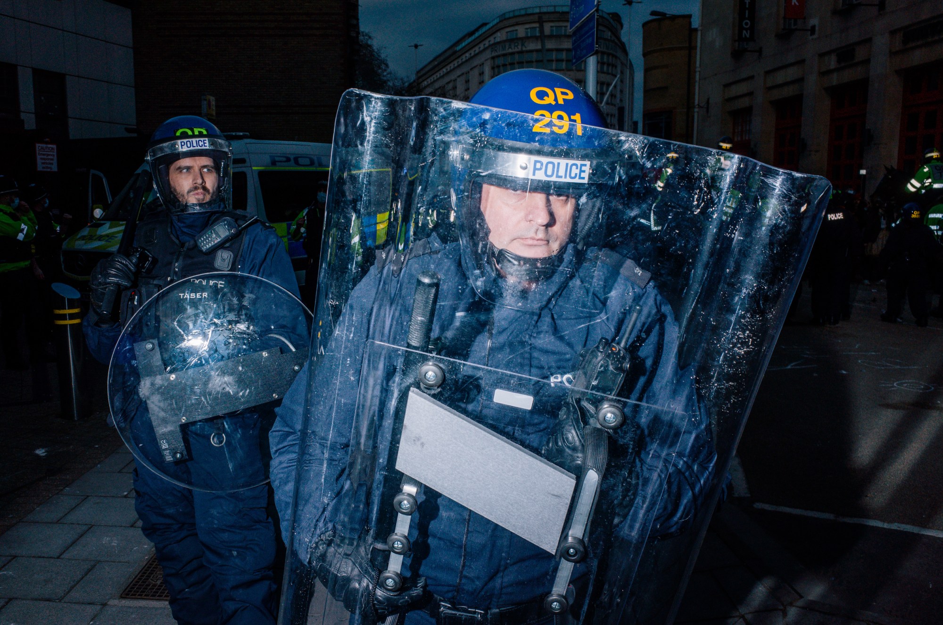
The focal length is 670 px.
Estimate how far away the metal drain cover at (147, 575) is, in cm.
324.6
